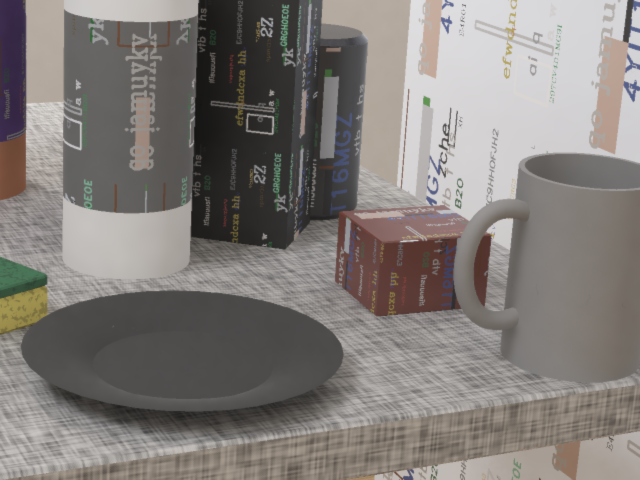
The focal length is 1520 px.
<question>Quick sanity check: the mug at x=565, y=268 more than 47cm out from the camera?
A: Yes
B: No</question>
<answer>A</answer>
<question>Estimate the distance from the camera to the plate at x=182, y=350.
A: 77cm
B: 258cm
C: 141cm
D: 471cm</question>
<answer>A</answer>
<question>By how much does the camera's distance to the point at x=613, y=469 exceed its distance to the point at x=171, y=34?
A: 18cm
B: 35cm</question>
<answer>B</answer>
<question>Estimate the distance from the camera to the box at x=405, y=259.
A: 84cm
B: 39cm
C: 57cm</question>
<answer>A</answer>
<question>Please compare the point at x=557, y=155 and the point at x=225, y=86 and say which is nearer to the camera.
A: the point at x=225, y=86
B: the point at x=557, y=155</question>
<answer>B</answer>
<question>Where along the depth axis is the point at x=171, y=422, counting from the camera?
A: 22cm
B: 12cm
C: 70cm
D: 39cm</question>
<answer>C</answer>
<question>Give an estimate of the distance between the point at x=152, y=63 and the point at x=171, y=422.
A: 4cm
B: 13cm
C: 8cm
D: 24cm</question>
<answer>D</answer>
<question>What's the z-distance of the point at x=152, y=63 from the camera?
A: 177cm
B: 85cm</question>
<answer>B</answer>
